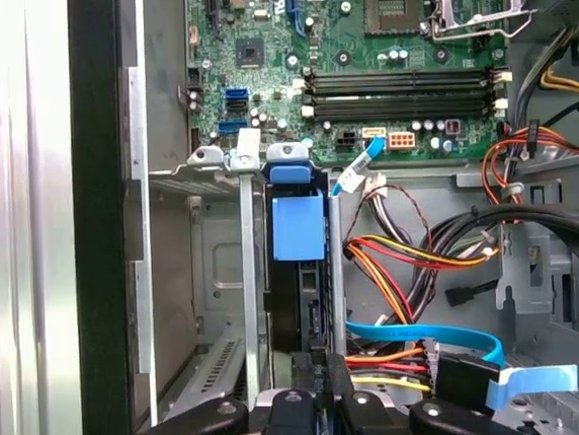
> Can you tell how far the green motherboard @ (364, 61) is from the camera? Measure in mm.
309 mm
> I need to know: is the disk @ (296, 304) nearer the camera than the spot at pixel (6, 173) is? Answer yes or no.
yes
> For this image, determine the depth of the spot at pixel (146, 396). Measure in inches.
6.3 in
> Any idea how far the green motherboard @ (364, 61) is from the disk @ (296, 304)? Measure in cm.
21.7 cm
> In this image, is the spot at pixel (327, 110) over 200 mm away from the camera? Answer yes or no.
yes
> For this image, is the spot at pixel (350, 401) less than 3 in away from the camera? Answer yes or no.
no
